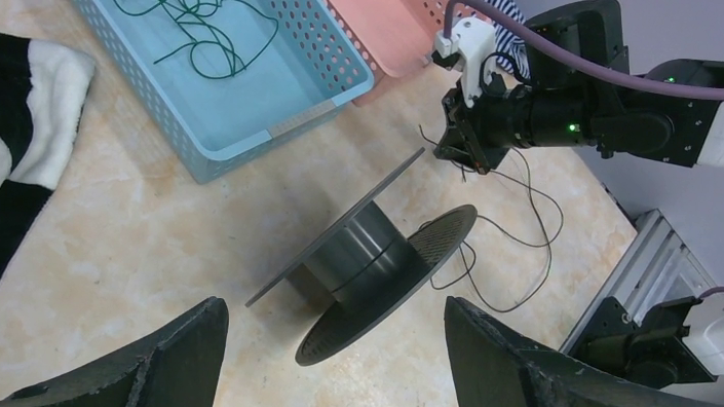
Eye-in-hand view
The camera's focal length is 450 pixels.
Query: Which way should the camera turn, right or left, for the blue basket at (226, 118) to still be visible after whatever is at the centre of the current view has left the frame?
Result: left
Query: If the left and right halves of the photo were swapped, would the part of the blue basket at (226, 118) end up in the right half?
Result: yes
